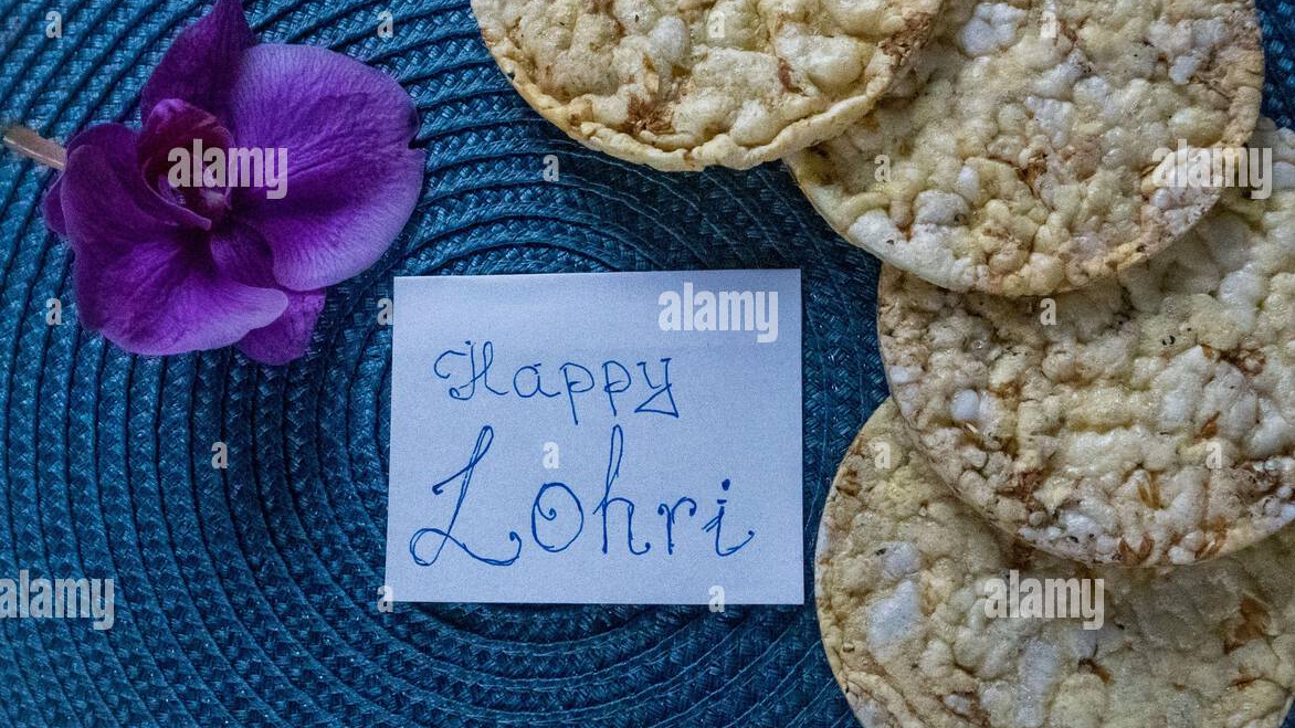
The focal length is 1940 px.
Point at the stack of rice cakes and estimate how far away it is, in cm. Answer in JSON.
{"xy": [1001, 243], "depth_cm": 34.1}
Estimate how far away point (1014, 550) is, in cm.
35.0
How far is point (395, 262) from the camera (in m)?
0.372
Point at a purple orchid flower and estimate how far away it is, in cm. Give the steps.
Position in the image: (231, 209)
Edges: (80, 304), (392, 80)
Apparent size = √((392 − 80)² + (304 − 80)²) = 384 px
True size ≈ 7.2 cm
Distance = focal length × true size ÷ apparent size = 1940 × 7.2 ÷ 384 = 36.4 cm
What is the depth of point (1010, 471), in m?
0.340
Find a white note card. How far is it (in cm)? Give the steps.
Position in the image: (598, 440)
Edges: (391, 443), (802, 434)
Apparent size = √((802 − 391)² + (443 − 434)²) = 411 px
True size ≈ 7.8 cm
Distance = focal length × true size ÷ apparent size = 1940 × 7.8 ÷ 411 = 36.8 cm
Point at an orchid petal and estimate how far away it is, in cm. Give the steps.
Position in the image: (326, 158)
Edges: (303, 46), (346, 276)
Apparent size = √((346 − 303)² + (276 − 46)²) = 234 px
True size ≈ 4.4 cm
Distance = focal length × true size ÷ apparent size = 1940 × 4.4 ÷ 234 = 36.5 cm
